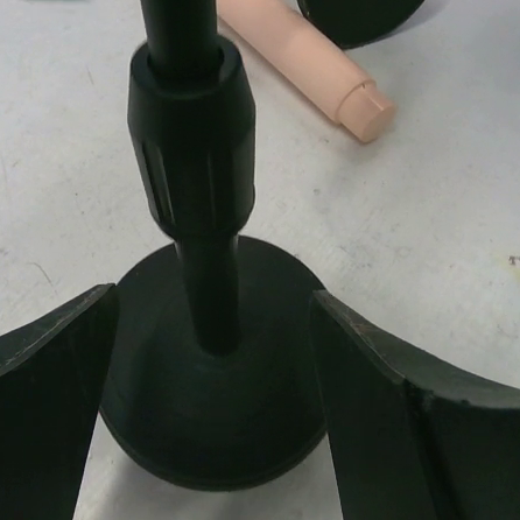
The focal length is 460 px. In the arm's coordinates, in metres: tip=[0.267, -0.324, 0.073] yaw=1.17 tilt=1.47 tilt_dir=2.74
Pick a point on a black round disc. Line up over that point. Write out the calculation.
Black round disc: pixel (357, 1)
Spot straight below the gripper: (210, 298)
Gap right in the picture ~ 0.083 m
Gap up in the picture ~ 0.215 m
Picture right, in the arm's axes = (cos(yaw), sin(yaw)) = (cos(1.17), sin(1.17)) = (0.390, 0.921)
Picture up, in the arm's axes = (-sin(yaw), cos(yaw)) = (-0.921, 0.390)
Move = gap right * picture right + gap up * picture up = 0.083 * (0.390, 0.921) + 0.215 * (-0.921, 0.390) = (-0.166, 0.160) m
New position = tip + move = (0.267, -0.324) + (-0.166, 0.160) = (0.101, -0.164) m
Length of the move = sqrt((-0.166)**2 + 0.160**2) = 0.231 m
Lined up before moving (within 0.02 m)? 0.231 >= 0.02, so no
